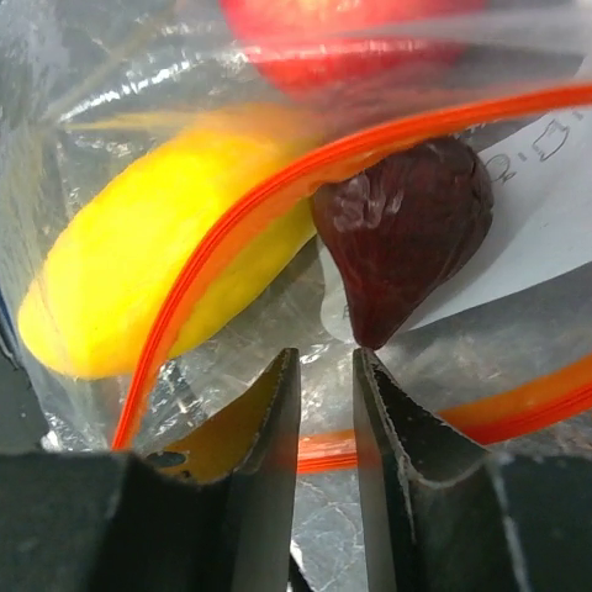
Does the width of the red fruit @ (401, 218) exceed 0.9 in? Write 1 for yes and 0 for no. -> 1
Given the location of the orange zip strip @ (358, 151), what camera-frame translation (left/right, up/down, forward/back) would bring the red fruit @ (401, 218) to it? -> 0.4 in to the left, then 0.7 in up, then 0.0 in forward
